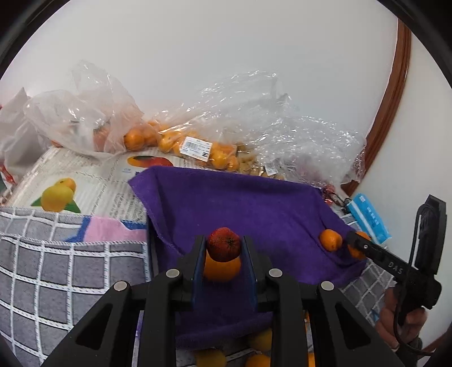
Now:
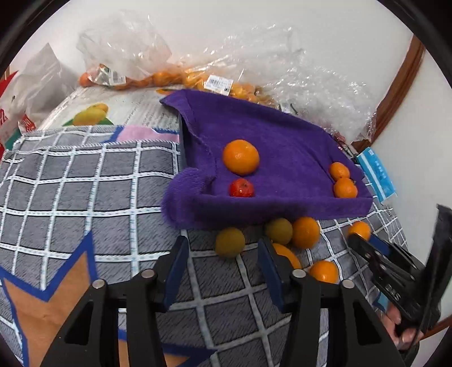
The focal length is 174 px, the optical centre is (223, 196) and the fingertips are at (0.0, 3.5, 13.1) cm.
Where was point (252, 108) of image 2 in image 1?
[233, 180]
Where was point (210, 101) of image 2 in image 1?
[184, 178]
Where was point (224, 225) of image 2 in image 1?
[203, 345]
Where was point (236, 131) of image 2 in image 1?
[215, 214]
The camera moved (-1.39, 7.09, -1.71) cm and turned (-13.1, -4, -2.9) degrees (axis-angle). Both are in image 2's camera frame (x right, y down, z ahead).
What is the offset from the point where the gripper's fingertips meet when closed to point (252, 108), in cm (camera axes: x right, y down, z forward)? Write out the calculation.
Match in image 1: (233, 180)
Lens distortion: too large to triangulate
Depth ≈ 27.6 cm
Right of the camera ≈ 5.1 cm
Down from the camera ≈ -15.4 cm
Offset = (right, down, depth) - fingertips = (5.1, -15.4, 27.6) - (0.0, 3.5, 13.1) = (5.1, -18.9, 14.5) cm
Between the fingers? no
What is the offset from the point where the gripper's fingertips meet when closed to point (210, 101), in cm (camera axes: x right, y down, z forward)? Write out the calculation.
Match in image 1: (184, 178)
Lens distortion: too large to triangulate
Depth ≈ 24.2 cm
Right of the camera ≈ -2.0 cm
Down from the camera ≈ -14.8 cm
Offset = (right, down, depth) - fingertips = (-2.0, -14.8, 24.2) - (0.0, 3.5, 13.1) = (-2.0, -18.3, 11.1) cm
Between the fingers? no
